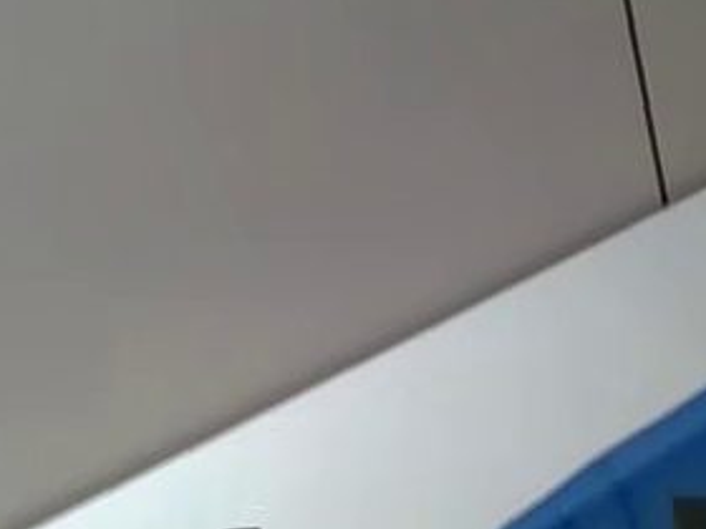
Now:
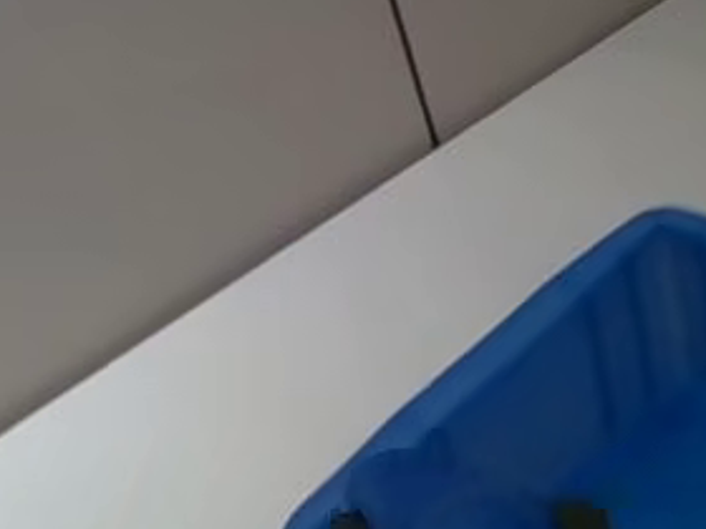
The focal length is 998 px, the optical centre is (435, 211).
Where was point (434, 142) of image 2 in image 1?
[664, 201]
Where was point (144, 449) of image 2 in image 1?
[377, 449]
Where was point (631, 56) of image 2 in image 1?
out of view
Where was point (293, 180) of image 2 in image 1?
[529, 225]
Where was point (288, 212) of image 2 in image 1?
[521, 254]
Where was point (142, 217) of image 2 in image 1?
[395, 246]
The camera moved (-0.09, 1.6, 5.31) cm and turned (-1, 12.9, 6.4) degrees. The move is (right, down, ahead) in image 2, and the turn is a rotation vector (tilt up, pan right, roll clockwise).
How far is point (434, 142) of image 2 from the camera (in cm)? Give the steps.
In image 1: (664, 201)
Lens distortion: small
With the camera's turn undone = (664, 201) rotated by (1, -12.9, -6.4) degrees = (432, 172)
Disparity in y = 172 − 142 = 30 px
Pixels from centre = 172 − 211 = -39 px
Depth = (focal length × move down − pixels from centre × move ahead) / disparity = (998 × 1.6 − (-39) × 5.31) / 30 = (1596.8 − (-207.09)) / 30 = 1803.89 / 30 = 60.1 cm
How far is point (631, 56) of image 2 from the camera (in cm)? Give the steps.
In image 1: out of view, so can't triangulate
Depth by eye ≈ 61.0 cm
